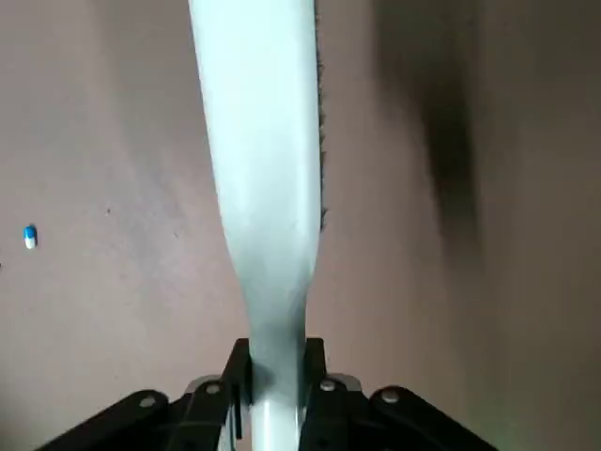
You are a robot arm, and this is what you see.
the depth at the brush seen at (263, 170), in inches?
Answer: ~3.9 in
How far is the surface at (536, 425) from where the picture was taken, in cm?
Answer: ~35.9 cm
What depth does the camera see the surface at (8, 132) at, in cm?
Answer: ~29.6 cm
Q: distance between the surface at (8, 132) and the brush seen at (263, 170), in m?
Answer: ~0.308 m
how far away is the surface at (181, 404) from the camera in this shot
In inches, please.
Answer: ~4.2 in
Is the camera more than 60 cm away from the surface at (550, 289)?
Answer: Nope
